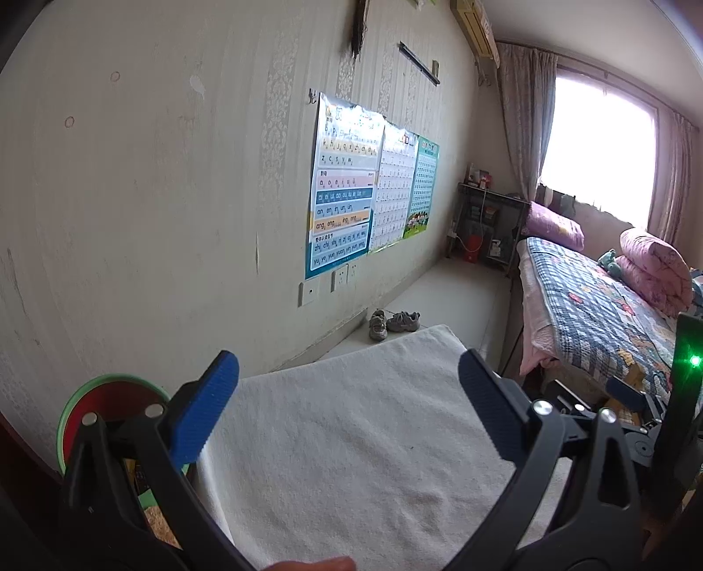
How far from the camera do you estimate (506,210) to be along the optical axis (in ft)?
7.87

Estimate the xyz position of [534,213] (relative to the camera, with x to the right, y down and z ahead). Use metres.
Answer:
(1.614, -0.551, 1.913)

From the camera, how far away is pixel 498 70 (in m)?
1.90

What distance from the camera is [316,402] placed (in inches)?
15.25

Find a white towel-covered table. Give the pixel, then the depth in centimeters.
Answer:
(351, 447), 31.8 centimeters

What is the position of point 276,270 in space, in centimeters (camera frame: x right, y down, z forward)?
(-21.4, -1.7, 76.3)

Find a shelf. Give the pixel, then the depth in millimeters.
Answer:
[483, 229], 2439 millimeters

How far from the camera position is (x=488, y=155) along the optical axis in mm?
2359

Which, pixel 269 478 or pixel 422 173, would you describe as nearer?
pixel 269 478

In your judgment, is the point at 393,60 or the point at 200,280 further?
the point at 393,60

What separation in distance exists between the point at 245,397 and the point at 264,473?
0.446 feet

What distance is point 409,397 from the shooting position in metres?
0.41

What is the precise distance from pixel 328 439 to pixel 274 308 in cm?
53.8

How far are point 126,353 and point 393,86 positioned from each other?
1.27 meters

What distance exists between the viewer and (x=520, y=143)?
2.05 m

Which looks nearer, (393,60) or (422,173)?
(393,60)

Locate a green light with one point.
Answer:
[695, 360]

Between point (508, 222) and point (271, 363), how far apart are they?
2.59 m

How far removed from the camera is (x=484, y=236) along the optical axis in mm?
2450

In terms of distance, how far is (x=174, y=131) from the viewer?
1.246 ft
